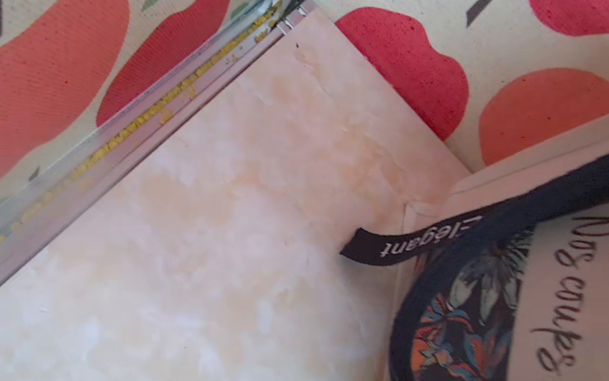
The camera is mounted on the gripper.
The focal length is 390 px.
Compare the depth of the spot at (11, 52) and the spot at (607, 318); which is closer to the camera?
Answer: The spot at (11, 52) is nearer.
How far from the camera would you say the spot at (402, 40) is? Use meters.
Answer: The spot at (402, 40) sits about 0.486 meters away.
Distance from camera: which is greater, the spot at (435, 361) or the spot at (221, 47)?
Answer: The spot at (221, 47) is more distant.
